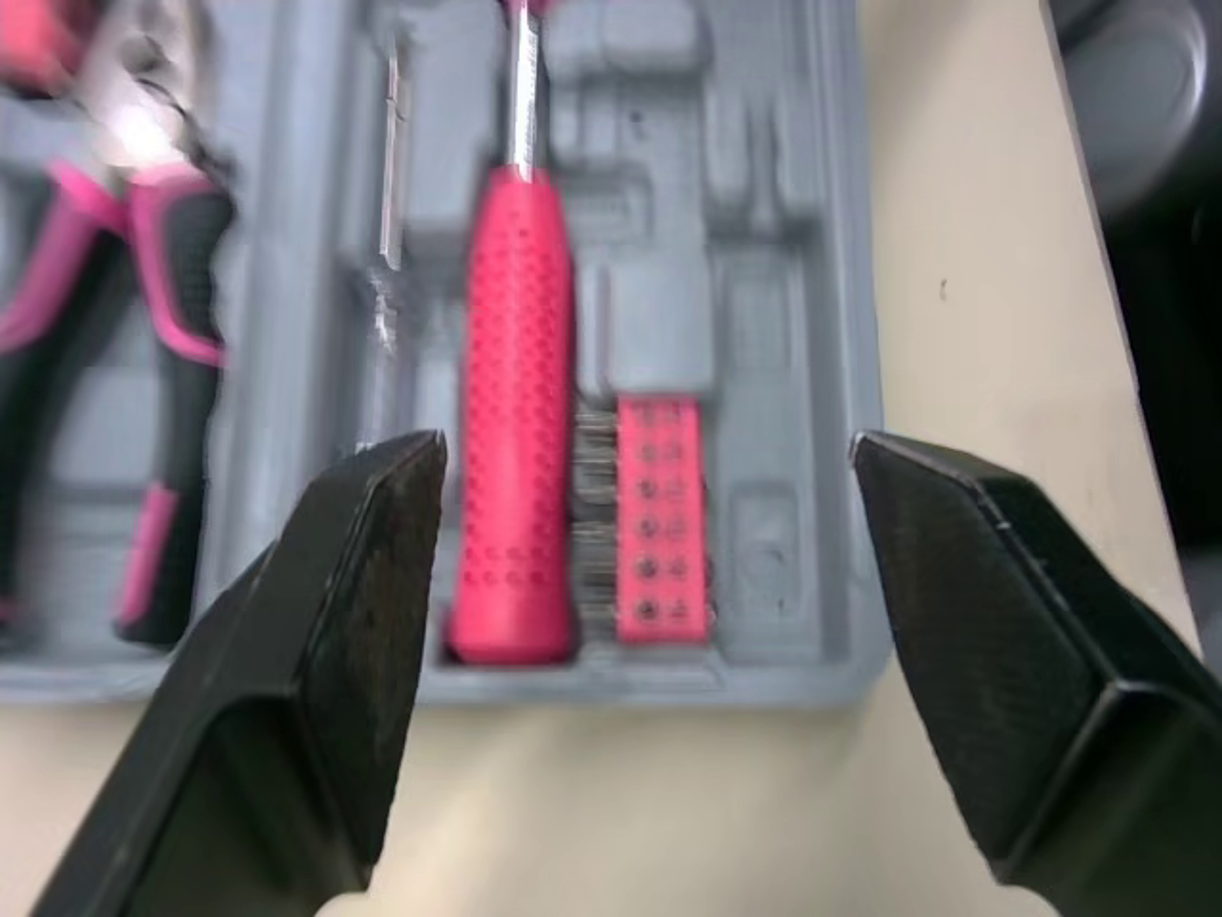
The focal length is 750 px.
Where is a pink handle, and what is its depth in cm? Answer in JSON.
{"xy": [510, 619], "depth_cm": 13.8}
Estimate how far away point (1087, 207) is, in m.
0.176
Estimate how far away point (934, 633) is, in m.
0.079
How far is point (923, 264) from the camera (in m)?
0.173
